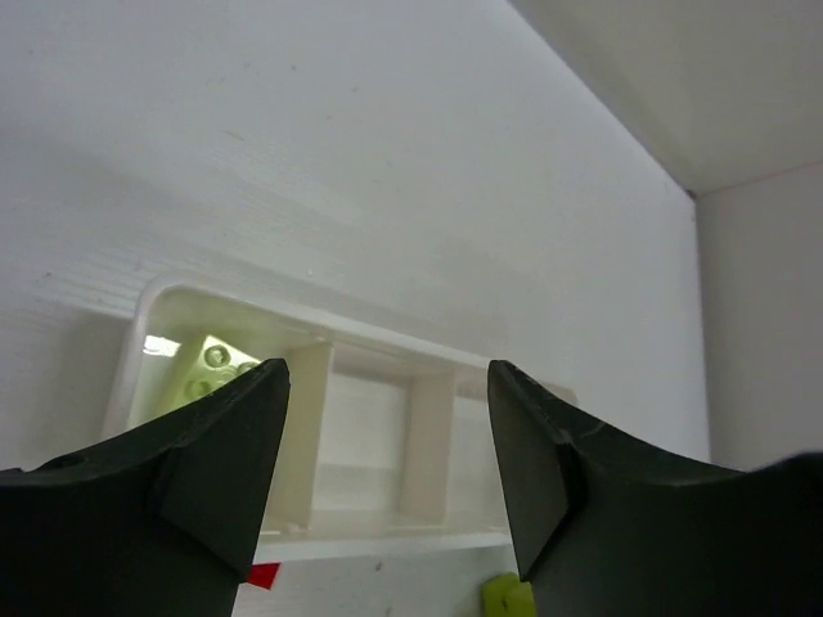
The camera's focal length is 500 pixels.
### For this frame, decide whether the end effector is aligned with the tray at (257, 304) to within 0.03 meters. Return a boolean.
False

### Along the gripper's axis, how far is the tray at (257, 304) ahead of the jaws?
45 millimeters

